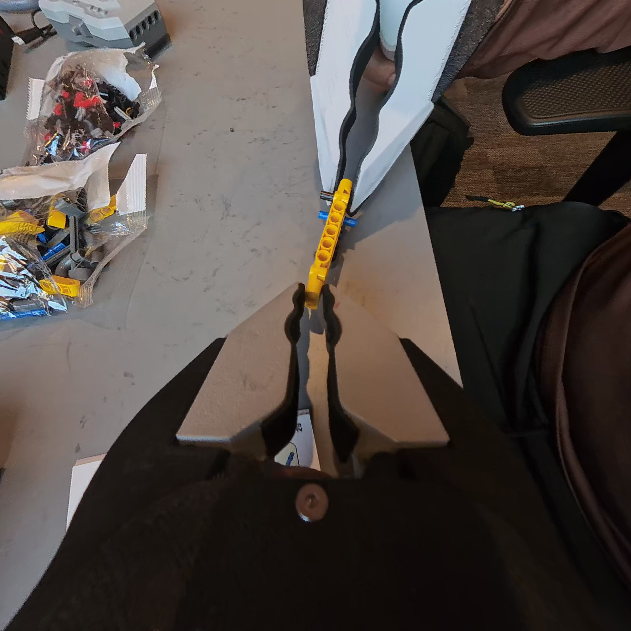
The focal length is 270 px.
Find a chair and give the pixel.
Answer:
(570, 93)

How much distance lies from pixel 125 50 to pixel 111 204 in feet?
0.46

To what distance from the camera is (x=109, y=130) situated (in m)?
0.21

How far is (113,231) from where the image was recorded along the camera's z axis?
0.19 m

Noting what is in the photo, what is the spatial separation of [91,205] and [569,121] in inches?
14.53

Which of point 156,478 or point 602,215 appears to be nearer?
point 156,478

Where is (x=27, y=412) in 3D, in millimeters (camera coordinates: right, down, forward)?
(-162, 55, 154)

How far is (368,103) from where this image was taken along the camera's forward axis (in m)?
0.23

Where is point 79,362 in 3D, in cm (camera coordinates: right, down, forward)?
(-14.1, 2.8, 16.3)

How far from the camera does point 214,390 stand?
7.6 centimetres

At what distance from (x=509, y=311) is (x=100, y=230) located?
1.136 ft

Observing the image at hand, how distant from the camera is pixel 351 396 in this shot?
0.245ft

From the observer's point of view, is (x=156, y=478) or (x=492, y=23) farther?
(x=492, y=23)

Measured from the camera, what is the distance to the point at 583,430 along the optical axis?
0.21 m

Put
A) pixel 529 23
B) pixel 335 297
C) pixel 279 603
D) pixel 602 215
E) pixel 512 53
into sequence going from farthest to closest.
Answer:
pixel 602 215 → pixel 512 53 → pixel 529 23 → pixel 335 297 → pixel 279 603

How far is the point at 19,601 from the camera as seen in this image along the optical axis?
0.416 ft

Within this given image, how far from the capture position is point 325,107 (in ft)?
0.47

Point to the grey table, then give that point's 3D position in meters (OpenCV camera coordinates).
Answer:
[236,156], at (-0.062, -0.125, 0.213)

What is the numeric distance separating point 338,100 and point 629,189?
1522 millimetres
